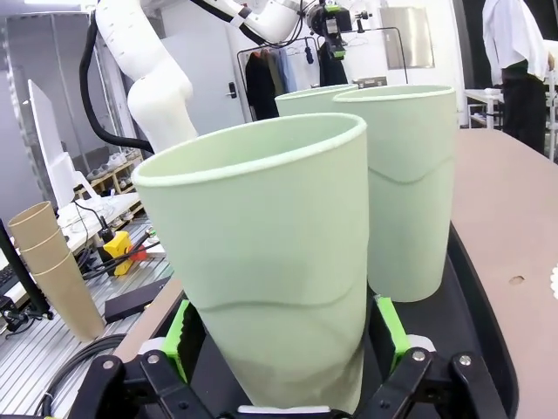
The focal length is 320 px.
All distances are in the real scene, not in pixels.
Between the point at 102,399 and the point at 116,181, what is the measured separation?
3241 mm

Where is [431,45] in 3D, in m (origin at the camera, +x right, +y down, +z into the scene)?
(1.803, -2.089, 3.162)

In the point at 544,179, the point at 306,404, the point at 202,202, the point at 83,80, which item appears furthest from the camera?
the point at 83,80

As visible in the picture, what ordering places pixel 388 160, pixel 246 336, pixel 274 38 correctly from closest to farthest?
1. pixel 246 336
2. pixel 388 160
3. pixel 274 38

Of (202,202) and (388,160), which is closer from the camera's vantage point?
(202,202)

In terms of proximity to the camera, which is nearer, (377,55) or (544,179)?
(544,179)

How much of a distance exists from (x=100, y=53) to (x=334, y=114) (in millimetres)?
3749

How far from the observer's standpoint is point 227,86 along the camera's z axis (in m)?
3.818

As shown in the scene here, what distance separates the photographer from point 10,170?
1.941 metres

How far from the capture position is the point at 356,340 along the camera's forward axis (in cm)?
12.6

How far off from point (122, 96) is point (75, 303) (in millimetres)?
4628

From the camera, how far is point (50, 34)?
2.089m

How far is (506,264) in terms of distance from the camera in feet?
0.790

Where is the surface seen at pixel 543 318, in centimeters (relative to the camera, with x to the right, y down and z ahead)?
(20.0, 7.7, 17.4)

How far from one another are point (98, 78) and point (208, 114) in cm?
158.8

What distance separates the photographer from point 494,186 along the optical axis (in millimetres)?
385

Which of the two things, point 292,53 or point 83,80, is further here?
point 292,53

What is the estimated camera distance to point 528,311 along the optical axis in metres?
0.186

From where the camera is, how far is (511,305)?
0.198 m

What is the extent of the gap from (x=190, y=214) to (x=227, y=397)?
0.524 ft

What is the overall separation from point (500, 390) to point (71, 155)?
3.309 metres

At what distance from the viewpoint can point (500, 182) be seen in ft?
1.285

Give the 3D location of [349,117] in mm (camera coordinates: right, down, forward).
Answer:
(26, -39, 118)
